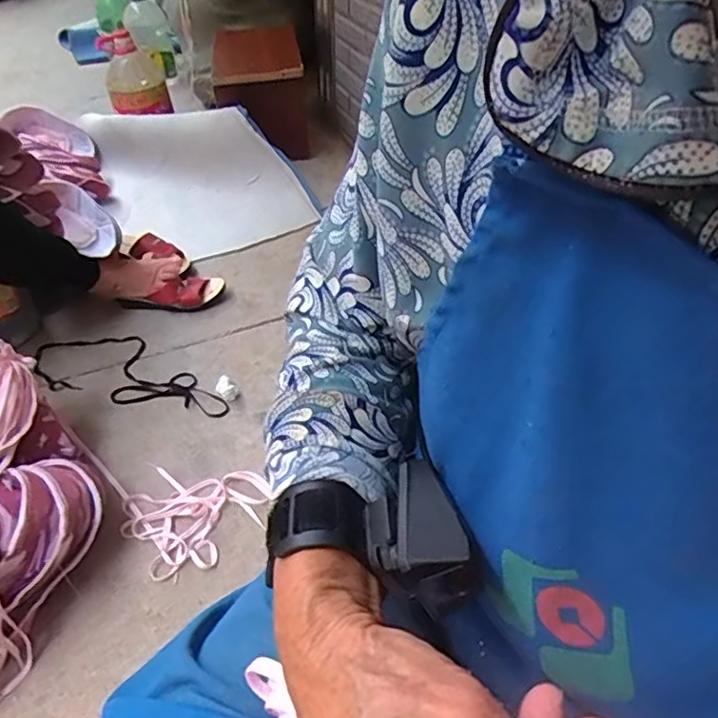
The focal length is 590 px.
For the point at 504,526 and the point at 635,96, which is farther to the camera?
the point at 504,526

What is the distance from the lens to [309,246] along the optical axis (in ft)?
1.165

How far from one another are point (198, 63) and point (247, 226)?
78.2cm

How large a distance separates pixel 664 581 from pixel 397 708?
0.330 feet

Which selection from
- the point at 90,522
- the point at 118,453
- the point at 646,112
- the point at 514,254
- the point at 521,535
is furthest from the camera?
the point at 118,453

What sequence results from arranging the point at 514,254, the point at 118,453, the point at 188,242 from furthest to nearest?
the point at 188,242 > the point at 118,453 > the point at 514,254

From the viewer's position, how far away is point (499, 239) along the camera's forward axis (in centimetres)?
21.4

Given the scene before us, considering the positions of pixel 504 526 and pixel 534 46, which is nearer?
pixel 534 46

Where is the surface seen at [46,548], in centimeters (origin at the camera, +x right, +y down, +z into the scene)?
(-39.0, 23.5, 72.9)

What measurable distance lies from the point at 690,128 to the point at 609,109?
0.089ft

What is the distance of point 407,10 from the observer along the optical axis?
22.7 centimetres

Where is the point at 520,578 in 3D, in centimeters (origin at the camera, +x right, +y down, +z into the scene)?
(6.6, 9.0, 24.9)

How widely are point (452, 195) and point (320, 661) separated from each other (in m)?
0.184

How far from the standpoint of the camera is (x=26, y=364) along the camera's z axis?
2.867 ft

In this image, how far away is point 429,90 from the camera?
0.775 feet

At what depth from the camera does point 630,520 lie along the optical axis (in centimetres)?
21.0

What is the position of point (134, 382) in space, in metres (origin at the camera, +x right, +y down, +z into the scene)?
(-0.415, 0.044, 1.079)

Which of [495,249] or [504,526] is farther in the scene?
[504,526]

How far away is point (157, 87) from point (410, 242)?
171.8 cm

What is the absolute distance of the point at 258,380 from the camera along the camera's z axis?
1088mm

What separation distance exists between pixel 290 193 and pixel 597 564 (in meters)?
1.486

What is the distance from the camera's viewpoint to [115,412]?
104.1cm

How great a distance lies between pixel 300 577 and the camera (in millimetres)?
232
